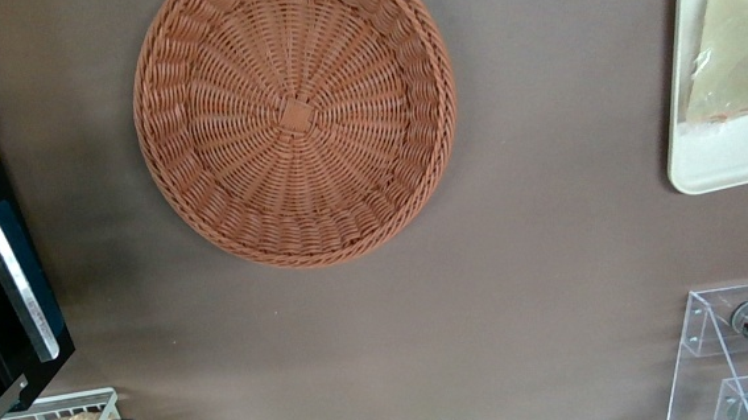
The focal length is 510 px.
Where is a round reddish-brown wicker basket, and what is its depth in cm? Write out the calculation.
Position in the image: (294, 87)
Opposite edges: (135, 104), (454, 104)
Size in pixels = 454 - 135 = 319 px
True size ≈ 28.8 cm
Depth = focal length · true size / size in pixels = 510 · 28.8 / 319 = 46.0 cm
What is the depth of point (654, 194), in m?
0.557
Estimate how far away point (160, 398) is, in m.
0.677
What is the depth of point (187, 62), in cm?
48.2
